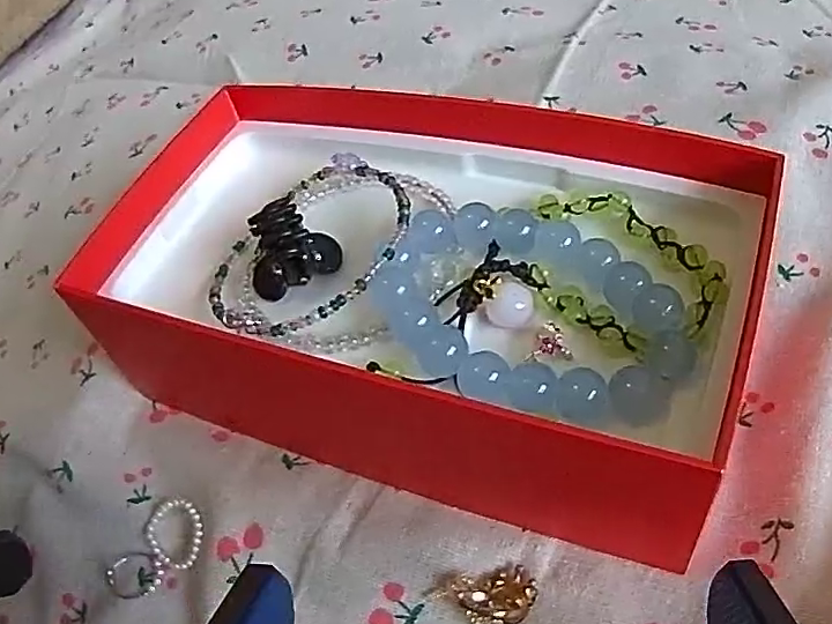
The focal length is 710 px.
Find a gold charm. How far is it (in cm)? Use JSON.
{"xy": [502, 595], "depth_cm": 16.9}
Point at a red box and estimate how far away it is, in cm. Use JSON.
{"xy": [637, 502], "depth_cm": 14.0}
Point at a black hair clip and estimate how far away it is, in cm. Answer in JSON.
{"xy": [290, 251], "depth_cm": 17.0}
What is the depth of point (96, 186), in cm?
27.6
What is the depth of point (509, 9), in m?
0.297
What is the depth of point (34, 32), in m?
0.460
